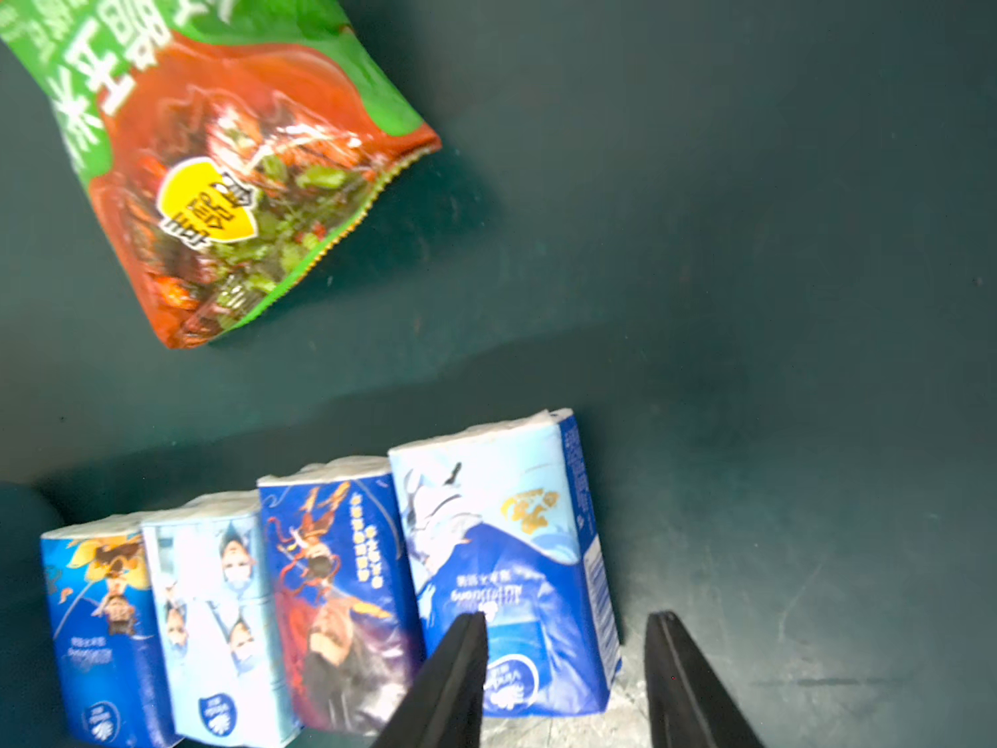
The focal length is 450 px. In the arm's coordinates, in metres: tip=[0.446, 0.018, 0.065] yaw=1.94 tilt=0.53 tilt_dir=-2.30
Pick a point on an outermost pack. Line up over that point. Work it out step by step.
Outermost pack: at (510, 552)
Spot straight below the gripper: (571, 602)
Error right in the picture ~ -0.016 m
Error up in the picture ~ 0.012 m
Picture right, in the arm's axes = (cos(yaw), sin(yaw)) = (cos(1.94), sin(1.94)) = (-0.361, 0.933)
Picture up, in the arm's axes = (-sin(yaw), cos(yaw)) = (-0.933, -0.361)
Move = error right * picture right + error up * picture up = -0.016 * (-0.361, 0.933) + 0.012 * (-0.933, -0.361) = (-0.005, -0.019) m
Target = tip + move = (0.446, 0.018) + (-0.005, -0.019) = (0.441, -0.001) m
Distance to move = sqrt((-0.005)**2 + (-0.019)**2) = 0.01965 m
Lined up already (within 0.02 m)? 0.01965 < 0.02, so yes
